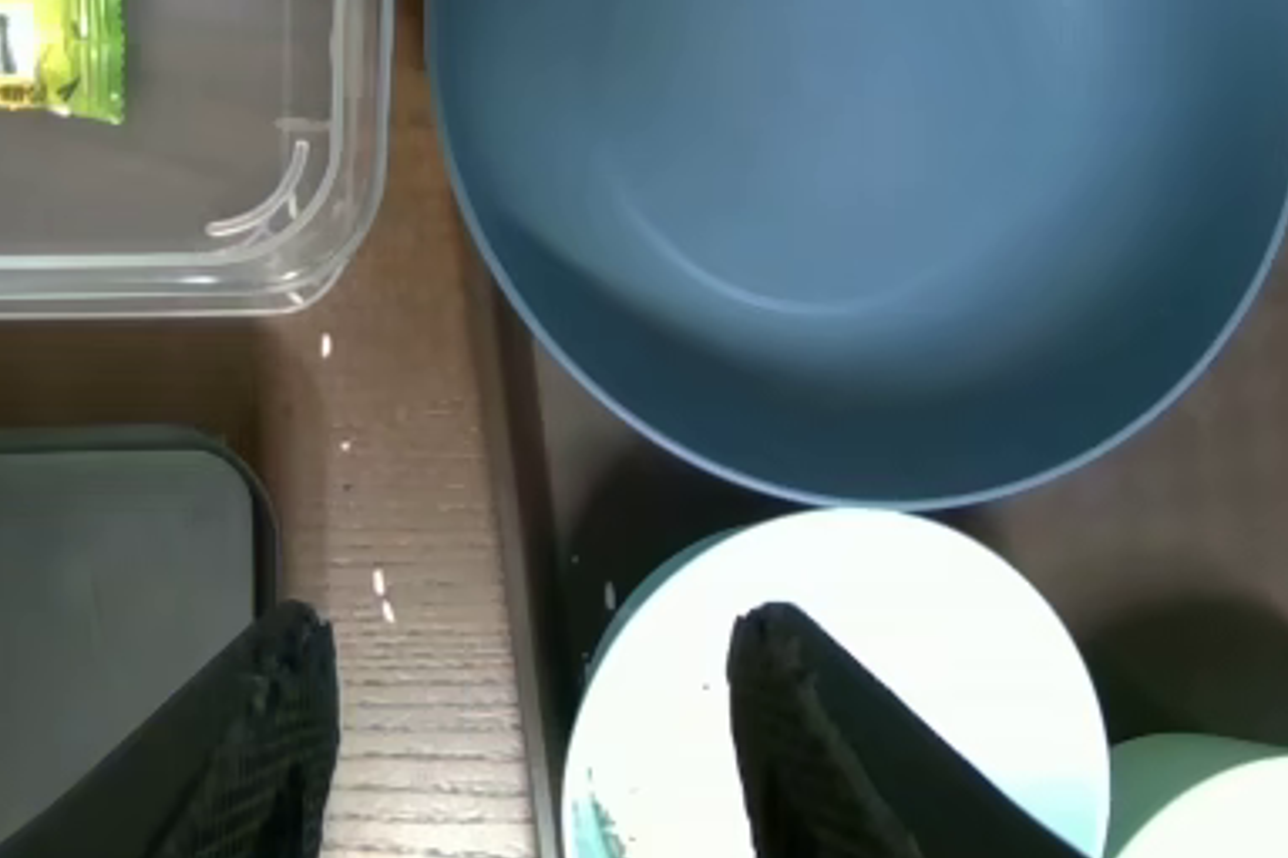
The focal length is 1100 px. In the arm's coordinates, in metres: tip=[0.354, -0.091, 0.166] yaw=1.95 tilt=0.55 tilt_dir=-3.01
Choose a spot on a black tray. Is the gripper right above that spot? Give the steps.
Black tray: pixel (1262, 556)
Spot straight below the gripper: (413, 466)
Gap right in the image ≈ 0.231 m
Gap up in the image ≈ -0.025 m
Image right, in the arm's axes = (cos(yaw), sin(yaw)) = (cos(1.95), sin(1.95)) = (-0.370, 0.929)
Image up, in the arm's axes = (-sin(yaw), cos(yaw)) = (-0.929, -0.370)
Move = gap right * image right + gap up * image up = 0.231 * (-0.370, 0.929) + (-0.025) * (-0.929, -0.370) = (-0.062, 0.224) m
Target = tip + move = (0.354, -0.091) + (-0.062, 0.224) = (0.292, 0.133) m
Length of the move = sqrt((-0.062)^2 + 0.224^2) = 0.232 m
Lined up (within 0.02 m)? 0.232 >= 0.02, so no
